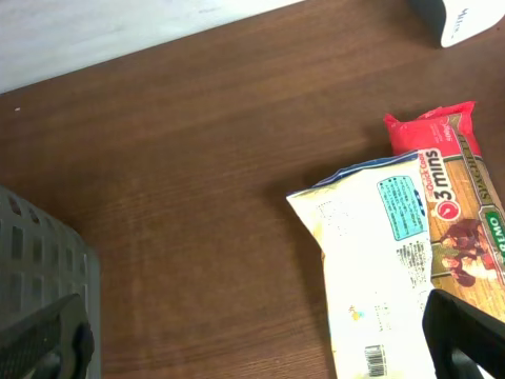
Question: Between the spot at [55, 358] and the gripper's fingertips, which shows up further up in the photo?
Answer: The gripper's fingertips are further up in the photo.

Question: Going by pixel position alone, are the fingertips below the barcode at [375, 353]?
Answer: No.

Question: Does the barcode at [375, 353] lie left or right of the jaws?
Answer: Looks like right.

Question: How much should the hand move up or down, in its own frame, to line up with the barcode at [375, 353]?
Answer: Move 0.193 m down.

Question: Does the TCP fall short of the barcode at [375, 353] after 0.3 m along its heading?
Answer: No

